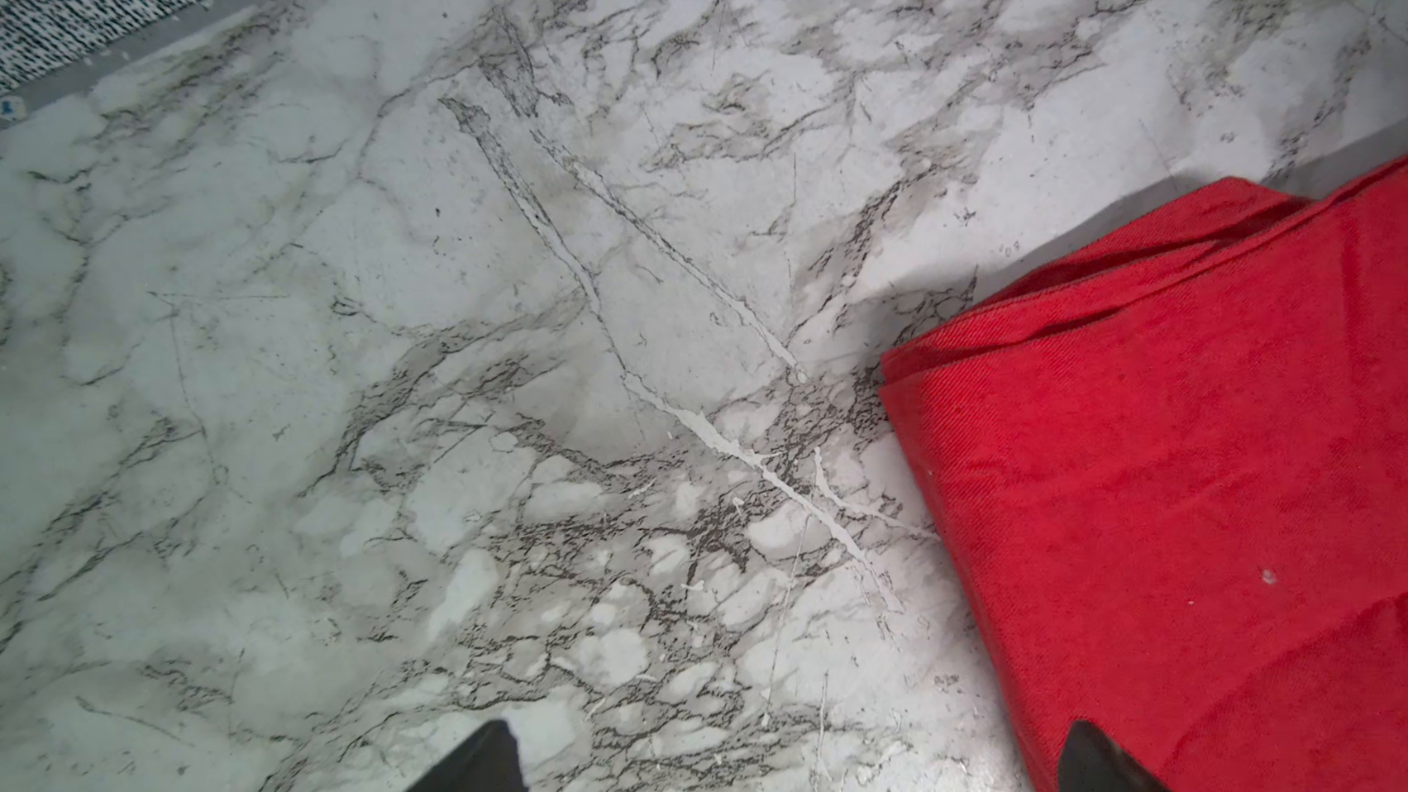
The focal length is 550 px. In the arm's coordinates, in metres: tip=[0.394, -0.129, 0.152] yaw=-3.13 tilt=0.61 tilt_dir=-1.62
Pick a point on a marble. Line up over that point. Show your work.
Marble: at (447, 284)
Where the gripper would land: (763, 608)
Error right in the picture ≈ -0.140 m
Error up in the picture ≈ 0.134 m
Picture right, in the arm's axes = (cos(yaw), sin(yaw)) = (cos(-3.13), sin(-3.13)) = (-1.000, -0.012)
Picture up, in the arm's axes = (-sin(yaw), cos(yaw)) = (0.012, -1.000)
Move = error right × picture right + error up × picture up = -0.140 × (-1.000, -0.012) + 0.134 × (0.012, -1.000) = (0.142, -0.132) m
Goal = tip + move = (0.394, -0.129) + (0.142, -0.132) = (0.536, -0.261) m
Distance to move = √(0.142² + (-0.132)²) = 0.194 m
Lined up before the move (within 0.02 m)? 0.194 ≥ 0.02, so no
